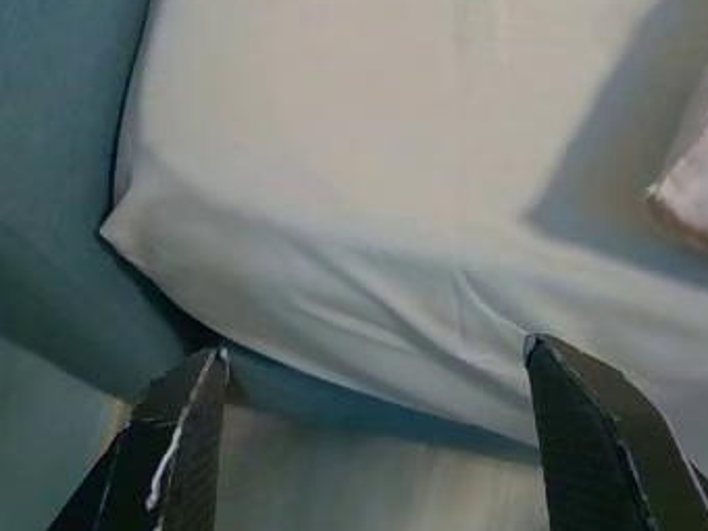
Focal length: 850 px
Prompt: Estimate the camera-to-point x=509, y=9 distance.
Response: 41.6cm

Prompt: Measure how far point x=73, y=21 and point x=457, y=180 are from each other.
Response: 17.9cm

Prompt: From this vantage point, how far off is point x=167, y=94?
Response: 40.2cm

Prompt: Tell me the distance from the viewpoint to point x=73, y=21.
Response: 34.0cm

